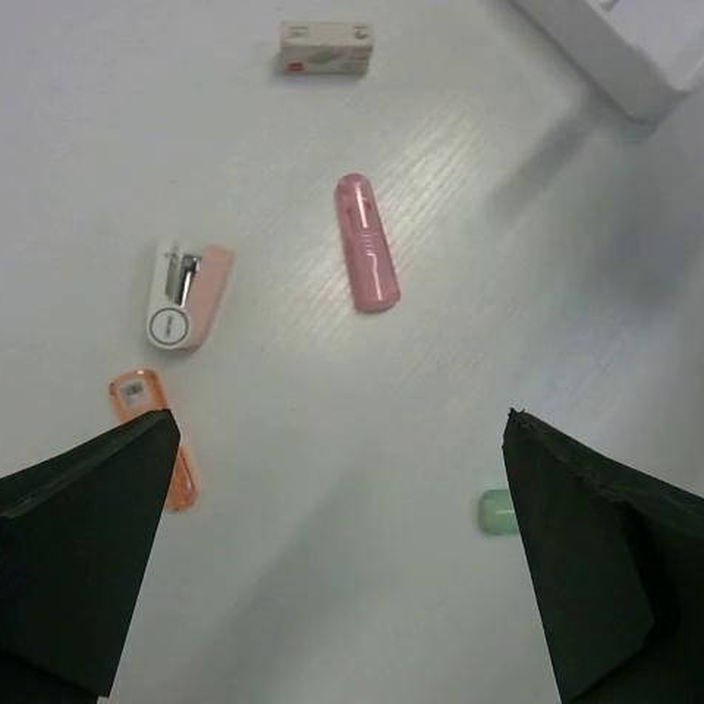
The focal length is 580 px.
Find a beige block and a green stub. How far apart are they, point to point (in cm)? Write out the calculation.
Beige block: at (324, 47), depth ≈ 33.6 cm
Green stub: at (496, 511), depth ≈ 35.3 cm
Offset across the image ≈ 29.6 cm
Depth offset = 35.3 - 33.6 = 1.7 cm
Straight-line distance = √(offset across the image² + depth offset²) = √(29.6² + 1.7²) = 29.6 cm
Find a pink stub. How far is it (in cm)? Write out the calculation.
Pixel: (368, 261)
Opposite edges: (352, 173), (379, 311)
Size in pixels = √((379 - 352)² + (311 - 173)²) = 141 px
Actual size ≈ 8.7 cm
Distance = focal length × actual size / size in pixels = 580 × 8.7 / 141 = 35.8 cm
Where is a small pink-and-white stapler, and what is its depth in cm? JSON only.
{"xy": [185, 291], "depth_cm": 32.5}
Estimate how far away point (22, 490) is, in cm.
9.1
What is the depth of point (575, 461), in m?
0.105
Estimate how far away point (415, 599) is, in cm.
35.3
